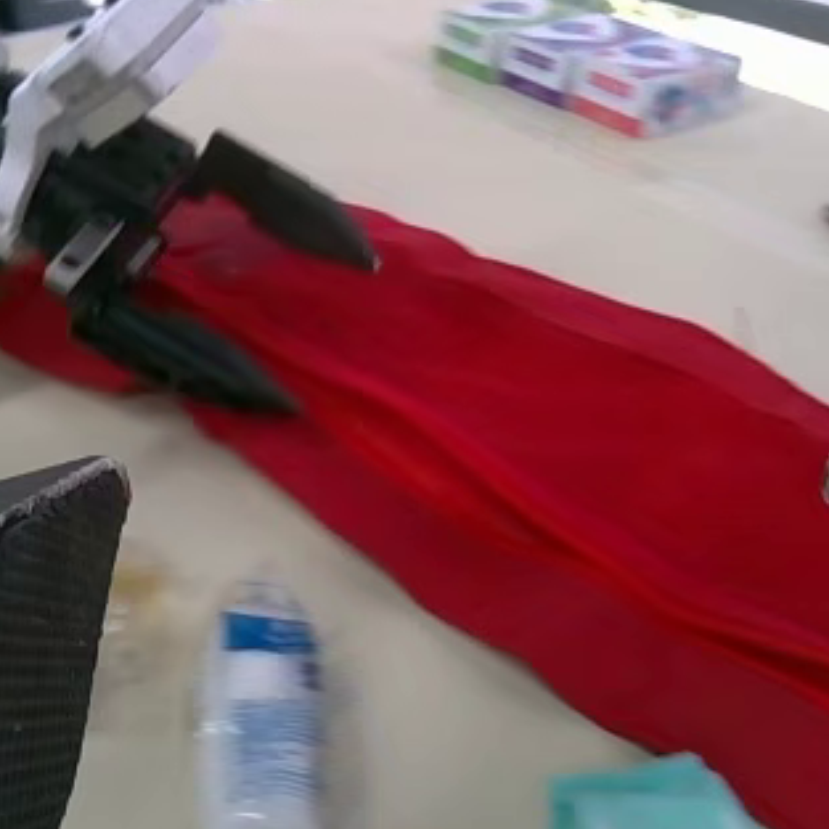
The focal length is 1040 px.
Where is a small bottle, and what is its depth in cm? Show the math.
Position in the image: (260, 705)
Opposite edges: (199, 738), (324, 738)
Size in the image = 324 − 199 = 125 px
True size ≈ 3.0 cm
Distance from the camera = focal length × true size ÷ size in the image = 1040 × 3.0 ÷ 125 = 25.0 cm
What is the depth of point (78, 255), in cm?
34.4
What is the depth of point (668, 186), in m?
0.558
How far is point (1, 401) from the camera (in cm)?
36.8
